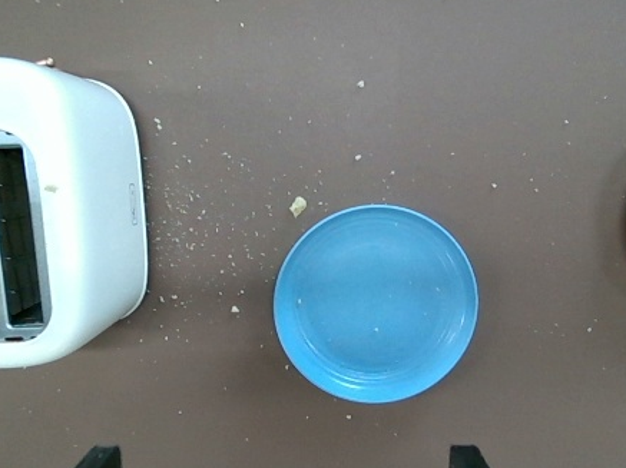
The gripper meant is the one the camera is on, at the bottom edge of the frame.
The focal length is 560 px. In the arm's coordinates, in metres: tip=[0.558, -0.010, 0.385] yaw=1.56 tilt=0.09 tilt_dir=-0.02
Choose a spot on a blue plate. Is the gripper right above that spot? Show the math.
Blue plate: pixel (377, 285)
Spot straight below the gripper: (312, 244)
Offset right in the image ≈ 0.063 m
Offset up in the image ≈ -0.044 m
Image right, in the arm's axes = (cos(yaw), sin(yaw)) = (cos(1.56), sin(1.56)) = (0.011, 1.000)
Image up, in the arm's axes = (-sin(yaw), cos(yaw)) = (-1.000, 0.011)
Move = offset right × image right + offset up × image up = 0.063 × (0.011, 1.000) + (-0.044) × (-1.000, 0.011) = (0.045, 0.063) m
Goal = tip + move = (0.558, -0.010) + (0.045, 0.063) = (0.603, 0.053) m
Length of the move = √(0.045² + 0.063²) = 0.077 m
Lined up (within 0.02 m)? 0.077 ≥ 0.02, so no
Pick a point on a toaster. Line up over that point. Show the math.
Toaster: pixel (42, 140)
Spot straight below the gripper: (312, 244)
Offset right in the image ≈ -0.179 m
Offset up in the image ≈ 0.099 m
Image right, in the arm's axes = (cos(yaw), sin(yaw)) = (cos(1.56), sin(1.56)) = (0.011, 1.000)
Image up, in the arm's axes = (-sin(yaw), cos(yaw)) = (-1.000, 0.011)
Move = offset right × image right + offset up × image up = -0.179 × (0.011, 1.000) + 0.099 × (-1.000, 0.011) = (-0.101, -0.178) m
Goal = tip + move = (0.558, -0.010) + (-0.101, -0.178) = (0.457, -0.188) m
Length of the move = √((-0.101)² + (-0.178)²) = 0.205 m
Already lined up (within 0.02 m)? 0.205 ≥ 0.02, so no
